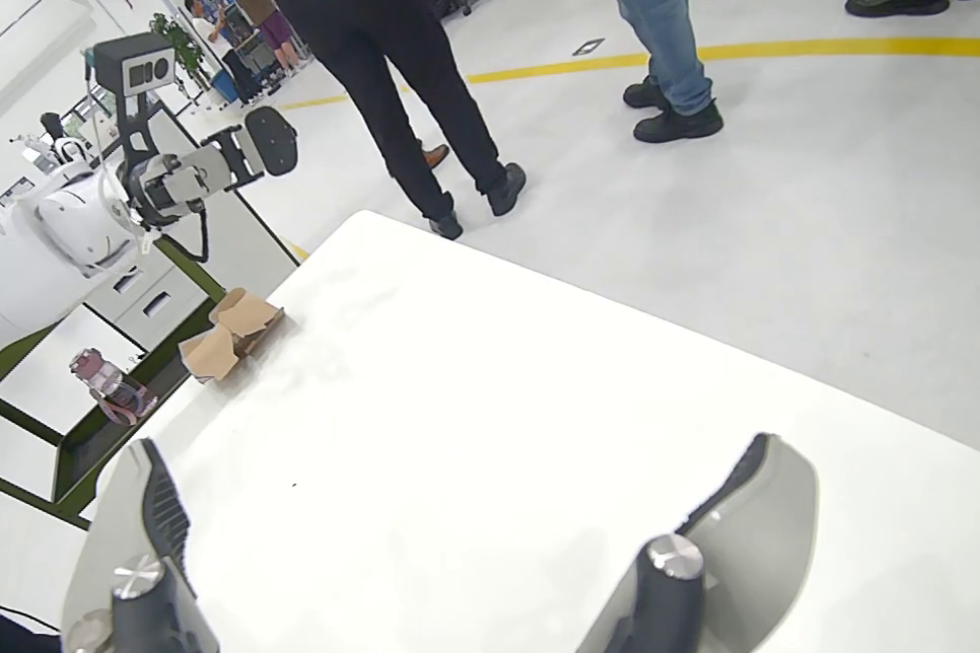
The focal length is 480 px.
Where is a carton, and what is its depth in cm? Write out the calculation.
Pixel: (241, 317)
Endpoints: (190, 373), (260, 299)
Apparent span = √((260 - 190)² + (373 - 299)²) = 102 px
Real span ≈ 13.6 cm
Distance from the camera = focal length × real span / apparent span = 480 × 13.6 / 102 = 64.0 cm
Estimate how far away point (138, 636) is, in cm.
6.9
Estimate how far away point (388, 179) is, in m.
2.363
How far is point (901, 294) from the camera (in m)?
0.852
